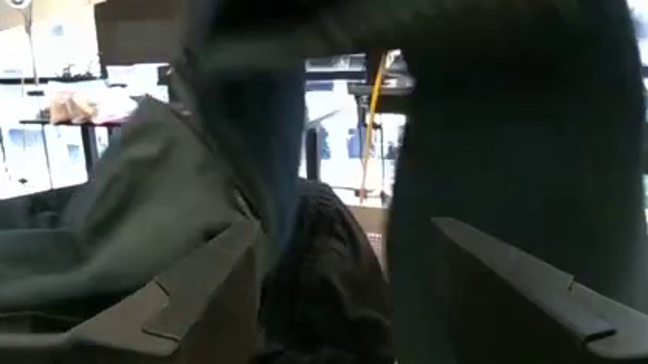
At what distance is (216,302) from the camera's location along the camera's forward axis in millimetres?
70

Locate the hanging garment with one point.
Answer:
(498, 107)

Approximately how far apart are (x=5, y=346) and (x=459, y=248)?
0.244 feet

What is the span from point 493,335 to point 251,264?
4.1 centimetres

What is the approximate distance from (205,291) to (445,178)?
89mm

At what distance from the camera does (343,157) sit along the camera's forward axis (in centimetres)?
345.5

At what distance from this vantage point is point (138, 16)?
3530mm

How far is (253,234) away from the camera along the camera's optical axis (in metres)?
0.096

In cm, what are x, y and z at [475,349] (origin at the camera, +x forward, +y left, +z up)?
(8.9, -2.6, -2.9)

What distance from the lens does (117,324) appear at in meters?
0.062

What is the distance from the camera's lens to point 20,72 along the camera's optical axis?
3.741 m

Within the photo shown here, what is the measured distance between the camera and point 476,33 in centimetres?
12.8

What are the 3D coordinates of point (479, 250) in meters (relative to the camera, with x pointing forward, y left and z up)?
(0.088, -0.027, -0.012)

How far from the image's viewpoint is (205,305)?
0.219 ft
